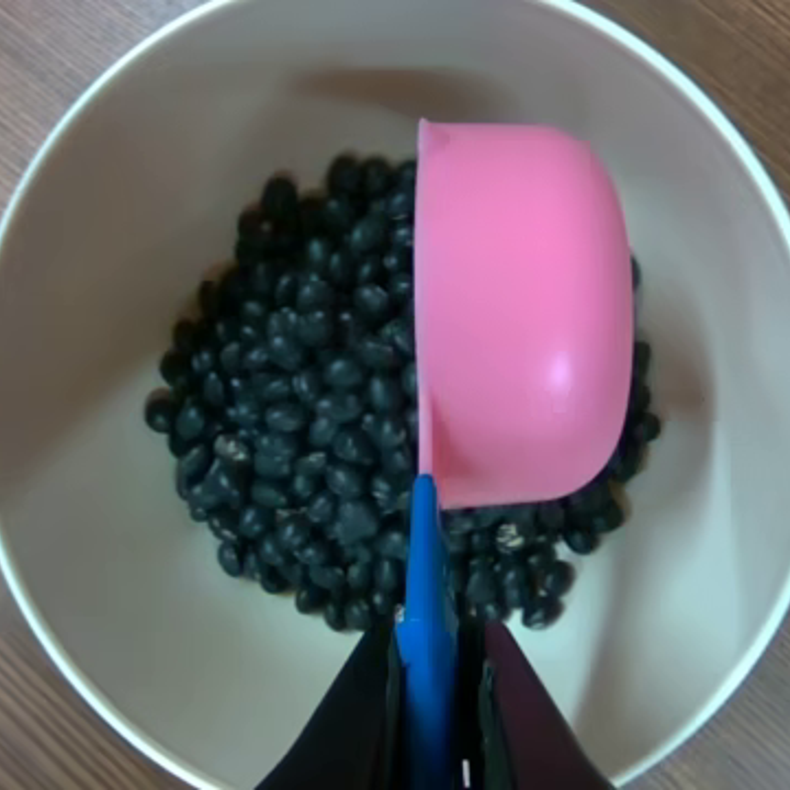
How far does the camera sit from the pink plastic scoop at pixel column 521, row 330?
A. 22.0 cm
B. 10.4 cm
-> B
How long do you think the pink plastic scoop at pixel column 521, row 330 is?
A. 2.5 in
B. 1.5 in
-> A
